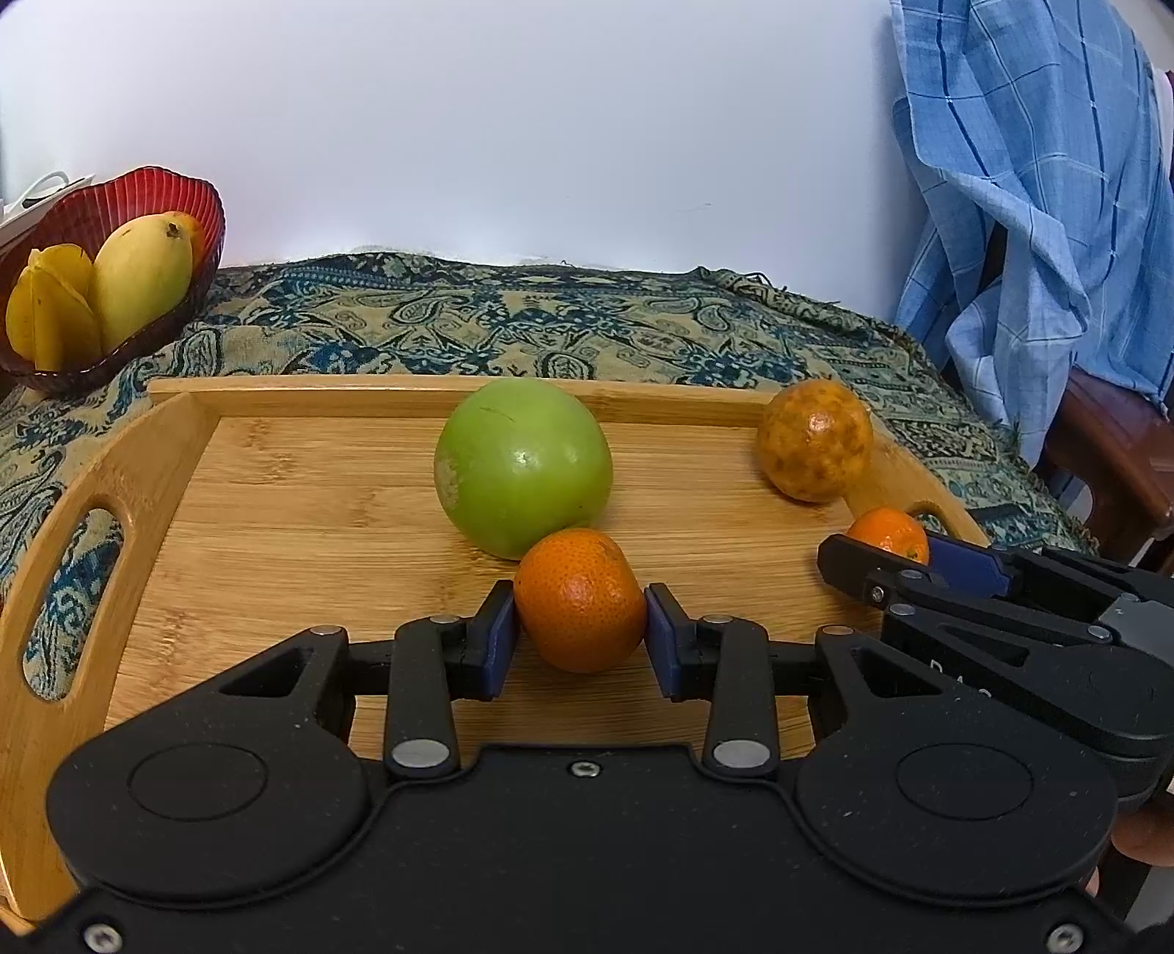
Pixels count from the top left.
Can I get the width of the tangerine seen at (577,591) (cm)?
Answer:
Approx. 3.3 centimeters
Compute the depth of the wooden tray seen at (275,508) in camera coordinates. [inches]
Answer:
Approx. 7.5 inches
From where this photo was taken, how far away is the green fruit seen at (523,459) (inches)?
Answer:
Approx. 6.4 inches
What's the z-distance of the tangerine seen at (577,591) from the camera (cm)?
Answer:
Approx. 13.9 centimeters
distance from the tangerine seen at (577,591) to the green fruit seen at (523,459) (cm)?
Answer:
Approx. 4.4 centimeters
